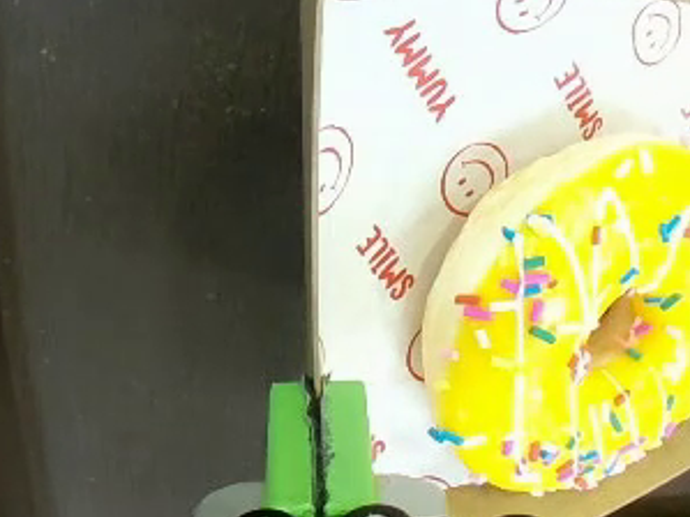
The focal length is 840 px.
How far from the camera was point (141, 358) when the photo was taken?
0.24 metres

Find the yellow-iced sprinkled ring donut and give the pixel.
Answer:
[596,319]

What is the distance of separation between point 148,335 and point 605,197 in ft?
0.45

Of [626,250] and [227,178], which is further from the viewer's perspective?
[227,178]

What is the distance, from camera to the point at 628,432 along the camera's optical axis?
201 millimetres

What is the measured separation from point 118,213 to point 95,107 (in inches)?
1.20

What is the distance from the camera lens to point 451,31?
0.15 meters

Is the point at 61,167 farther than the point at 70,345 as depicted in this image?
No

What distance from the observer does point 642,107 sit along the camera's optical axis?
6.84 inches

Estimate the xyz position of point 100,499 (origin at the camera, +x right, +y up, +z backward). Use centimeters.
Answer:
(-8.3, -8.4, -27.2)

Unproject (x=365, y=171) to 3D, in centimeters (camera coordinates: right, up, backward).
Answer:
(0.4, 1.6, -15.2)

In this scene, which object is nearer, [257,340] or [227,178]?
[227,178]

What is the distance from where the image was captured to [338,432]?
0.428 feet

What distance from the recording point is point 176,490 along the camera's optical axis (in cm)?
26.9

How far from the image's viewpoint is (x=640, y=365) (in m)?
0.20

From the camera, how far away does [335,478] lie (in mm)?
122

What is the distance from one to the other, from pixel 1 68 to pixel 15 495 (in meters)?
0.14

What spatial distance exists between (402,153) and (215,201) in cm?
8.1
